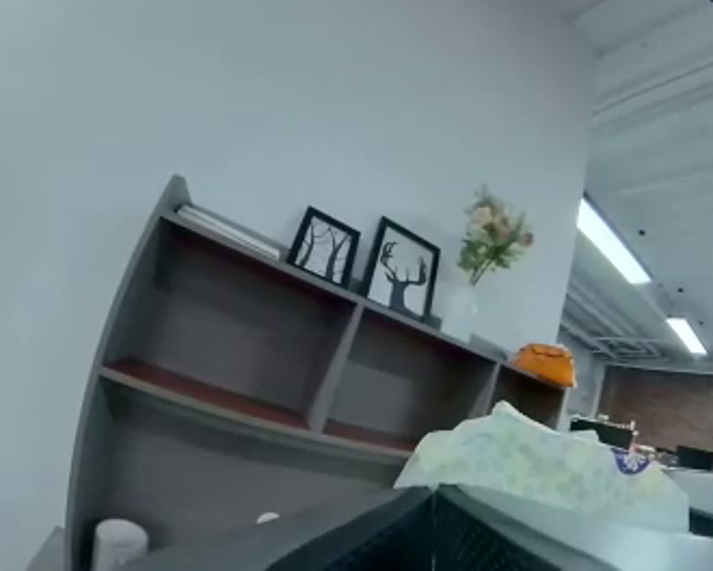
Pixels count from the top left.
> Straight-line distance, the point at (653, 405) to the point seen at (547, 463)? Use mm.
5983
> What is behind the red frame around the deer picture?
The deer picture's frame is black, not red, and there's a plain wall behind it.
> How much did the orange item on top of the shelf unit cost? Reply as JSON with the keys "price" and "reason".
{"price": null, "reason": "The price can't be told from the photo."}
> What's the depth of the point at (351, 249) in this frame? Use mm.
628
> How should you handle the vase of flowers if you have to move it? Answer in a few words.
Gently, upright, gripping the vase.
